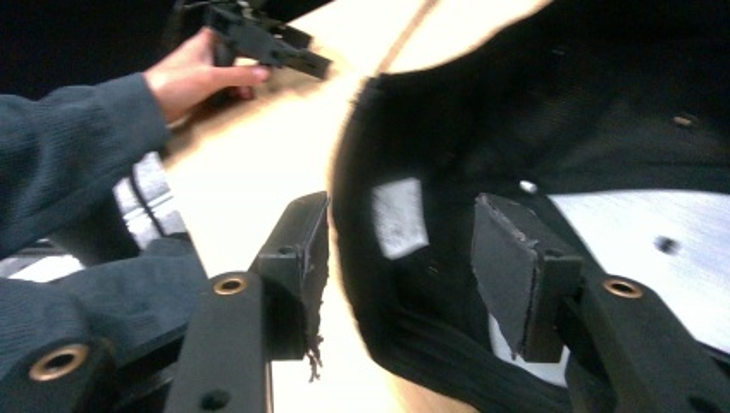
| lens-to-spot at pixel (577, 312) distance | 68 mm |
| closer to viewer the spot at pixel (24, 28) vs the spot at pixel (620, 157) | the spot at pixel (620, 157) |
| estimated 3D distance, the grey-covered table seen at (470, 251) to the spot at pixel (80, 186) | not visible |
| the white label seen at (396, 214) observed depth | 249 mm |
